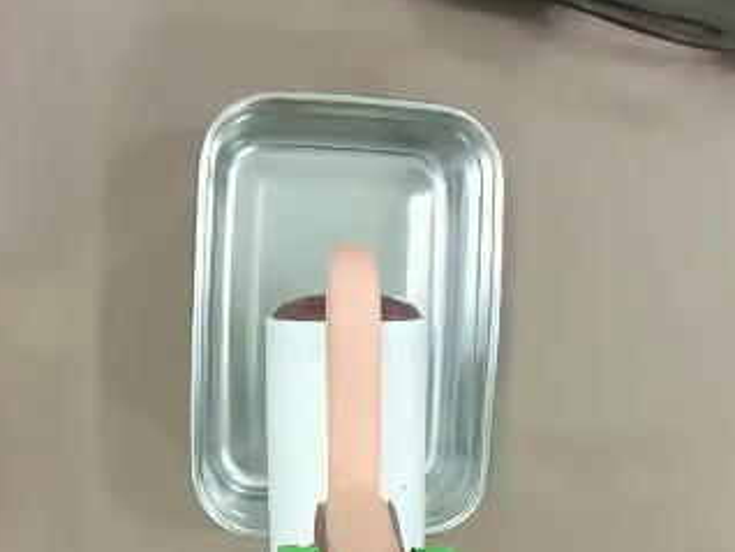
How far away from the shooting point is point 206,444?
341mm

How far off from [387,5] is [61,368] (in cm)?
23.6

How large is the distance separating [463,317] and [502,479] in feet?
0.323

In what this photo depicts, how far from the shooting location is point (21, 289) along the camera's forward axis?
37.3 centimetres

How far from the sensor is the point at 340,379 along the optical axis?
0.568 feet

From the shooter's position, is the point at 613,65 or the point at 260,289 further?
the point at 613,65

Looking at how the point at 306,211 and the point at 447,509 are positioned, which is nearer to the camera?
the point at 447,509

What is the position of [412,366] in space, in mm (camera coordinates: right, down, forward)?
(11, 22, 202)

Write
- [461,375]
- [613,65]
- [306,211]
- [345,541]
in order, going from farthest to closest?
1. [613,65]
2. [306,211]
3. [461,375]
4. [345,541]

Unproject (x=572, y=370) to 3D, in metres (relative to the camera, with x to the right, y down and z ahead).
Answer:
(0.104, 0.047, 0.417)

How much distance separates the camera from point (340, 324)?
0.585ft

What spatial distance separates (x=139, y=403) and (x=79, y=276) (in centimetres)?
6.6

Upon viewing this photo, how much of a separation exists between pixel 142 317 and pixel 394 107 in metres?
0.150

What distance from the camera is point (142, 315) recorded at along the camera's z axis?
1.255ft

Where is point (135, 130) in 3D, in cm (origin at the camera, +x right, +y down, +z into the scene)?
(-10.9, -7.1, 38.5)

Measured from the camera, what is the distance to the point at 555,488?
41.4 centimetres

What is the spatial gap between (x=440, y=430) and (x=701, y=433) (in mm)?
164

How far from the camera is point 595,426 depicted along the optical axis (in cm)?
41.9

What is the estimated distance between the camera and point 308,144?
38.9 centimetres

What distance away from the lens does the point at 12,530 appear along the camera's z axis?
368 mm

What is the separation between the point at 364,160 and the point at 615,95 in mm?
141

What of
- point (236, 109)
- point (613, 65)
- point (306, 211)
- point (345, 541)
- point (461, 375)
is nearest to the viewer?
point (345, 541)
